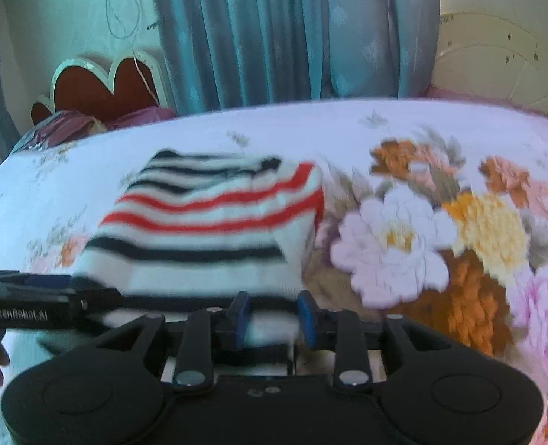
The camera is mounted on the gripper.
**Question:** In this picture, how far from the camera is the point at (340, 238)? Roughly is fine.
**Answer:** Approximately 11 inches.

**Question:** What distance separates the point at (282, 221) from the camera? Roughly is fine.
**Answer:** Approximately 9 inches.

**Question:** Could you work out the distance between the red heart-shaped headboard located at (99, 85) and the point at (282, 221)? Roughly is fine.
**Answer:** Approximately 80 inches.

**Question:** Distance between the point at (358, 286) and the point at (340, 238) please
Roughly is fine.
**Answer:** Approximately 2 inches.

